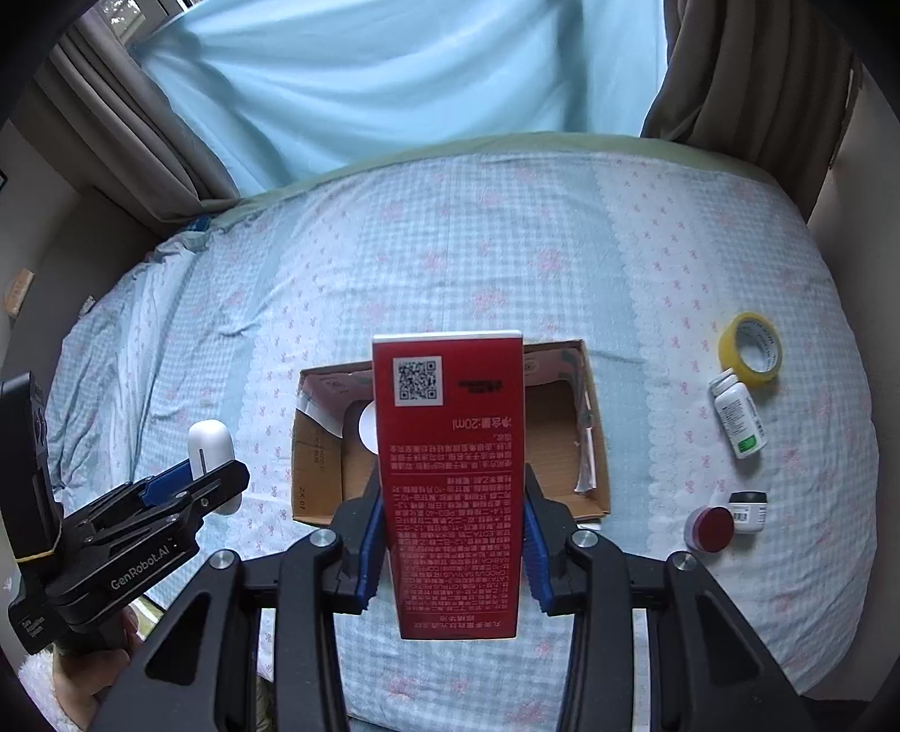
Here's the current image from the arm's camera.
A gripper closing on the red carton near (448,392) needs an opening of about 3.6 centimetres.
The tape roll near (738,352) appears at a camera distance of 33.9 centimetres.
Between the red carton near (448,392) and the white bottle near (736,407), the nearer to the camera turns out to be the red carton.
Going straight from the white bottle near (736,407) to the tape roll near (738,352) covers 10.4 centimetres.
